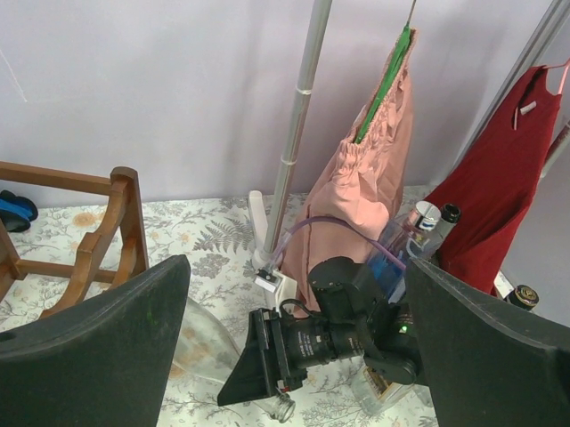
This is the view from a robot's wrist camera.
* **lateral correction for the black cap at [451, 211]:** Right
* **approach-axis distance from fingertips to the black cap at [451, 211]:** 26 centimeters
